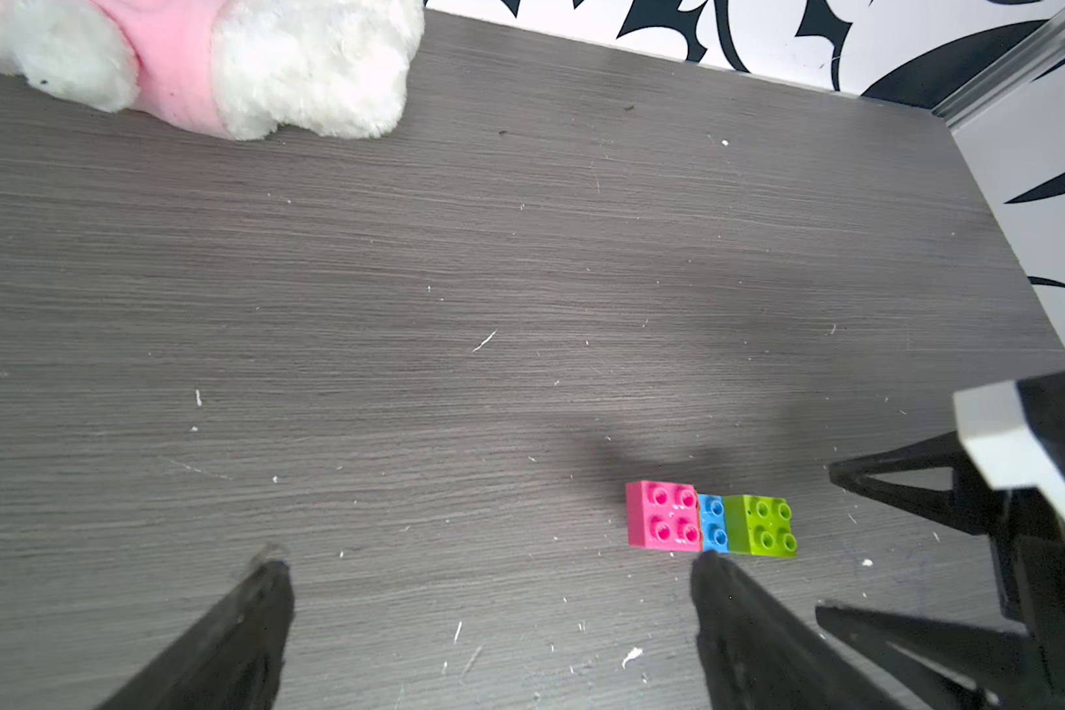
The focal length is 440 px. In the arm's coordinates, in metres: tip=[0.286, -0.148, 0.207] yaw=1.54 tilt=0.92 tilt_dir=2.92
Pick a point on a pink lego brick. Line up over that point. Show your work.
Pink lego brick: pixel (661, 506)
Spot straight below the gripper: (411, 563)
Error right in the image ~ 0.134 m
Error up in the image ~ 0.028 m
Image right, in the arm's axes = (cos(yaw), sin(yaw)) = (cos(1.54), sin(1.54)) = (0.031, 1.000)
Image up, in the arm's axes = (-sin(yaw), cos(yaw)) = (-1.000, 0.031)
Move = error right * image right + error up * image up = 0.134 * (0.031, 1.000) + 0.028 * (-1.000, 0.031) = (-0.024, 0.135) m
Goal = tip + move = (0.286, -0.148) + (-0.024, 0.135) = (0.262, -0.013) m
Distance to move = sqrt((-0.024)**2 + 0.135**2) = 0.137 m
Lined up before the move (within 0.02 m)? 0.137 >= 0.02, so no
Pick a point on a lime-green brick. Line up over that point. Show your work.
Lime-green brick: pixel (757, 517)
Spot straight below the gripper: (411, 563)
Error right in the image ~ 0.199 m
Error up in the image ~ 0.023 m
Image right, in the arm's axes = (cos(yaw), sin(yaw)) = (cos(1.54), sin(1.54)) = (0.031, 1.000)
Image up, in the arm's axes = (-sin(yaw), cos(yaw)) = (-1.000, 0.031)
Move = error right * image right + error up * image up = 0.199 * (0.031, 1.000) + 0.023 * (-1.000, 0.031) = (-0.017, 0.200) m
Goal = tip + move = (0.286, -0.148) + (-0.017, 0.200) = (0.269, 0.052) m
Distance to move = sqrt((-0.017)**2 + 0.200**2) = 0.201 m
Lined up before the move (within 0.02 m)? 0.201 >= 0.02, so no
